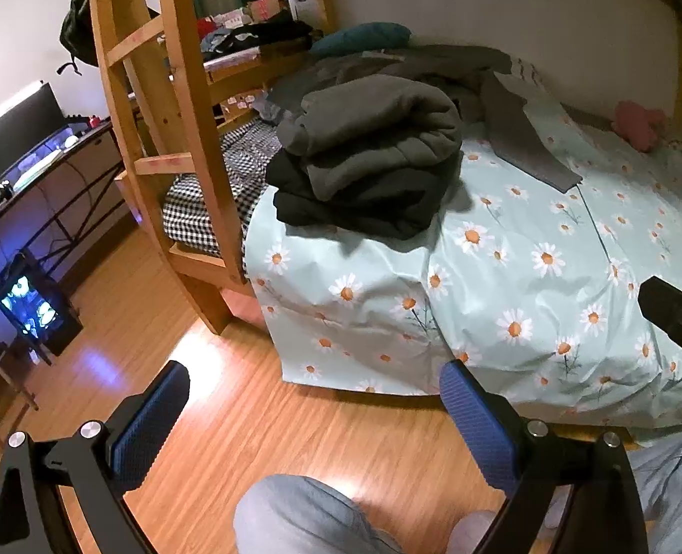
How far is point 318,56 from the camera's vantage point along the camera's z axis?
989 mm

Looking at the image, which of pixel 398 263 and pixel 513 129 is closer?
pixel 398 263

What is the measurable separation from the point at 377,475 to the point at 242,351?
1.809 ft

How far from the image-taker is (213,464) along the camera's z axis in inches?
25.92

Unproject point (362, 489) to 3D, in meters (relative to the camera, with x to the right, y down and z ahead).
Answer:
(0.061, 0.496, 0.599)

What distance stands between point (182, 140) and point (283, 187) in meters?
0.427

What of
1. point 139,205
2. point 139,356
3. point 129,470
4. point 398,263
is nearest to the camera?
point 129,470

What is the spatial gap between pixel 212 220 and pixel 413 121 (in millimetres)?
374

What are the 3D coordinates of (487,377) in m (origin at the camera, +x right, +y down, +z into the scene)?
(0.245, 0.162, 0.450)

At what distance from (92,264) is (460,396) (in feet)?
6.685

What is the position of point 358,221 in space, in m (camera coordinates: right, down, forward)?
(0.026, -0.081, 0.447)

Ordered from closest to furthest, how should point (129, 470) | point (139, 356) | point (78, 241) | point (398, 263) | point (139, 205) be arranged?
1. point (129, 470)
2. point (398, 263)
3. point (139, 205)
4. point (139, 356)
5. point (78, 241)

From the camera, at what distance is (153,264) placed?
132.1 cm

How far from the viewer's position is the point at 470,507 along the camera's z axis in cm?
52.6

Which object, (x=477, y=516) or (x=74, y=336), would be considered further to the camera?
(x=74, y=336)

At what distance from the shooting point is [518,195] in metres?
0.509

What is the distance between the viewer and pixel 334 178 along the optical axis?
1.269 feet

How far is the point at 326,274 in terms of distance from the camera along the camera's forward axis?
0.497 metres

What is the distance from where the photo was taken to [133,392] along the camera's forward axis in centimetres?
82.7

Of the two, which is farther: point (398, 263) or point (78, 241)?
point (78, 241)

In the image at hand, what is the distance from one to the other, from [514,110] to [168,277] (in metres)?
1.435

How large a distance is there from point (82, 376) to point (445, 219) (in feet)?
4.487

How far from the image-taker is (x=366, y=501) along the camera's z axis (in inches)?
22.71
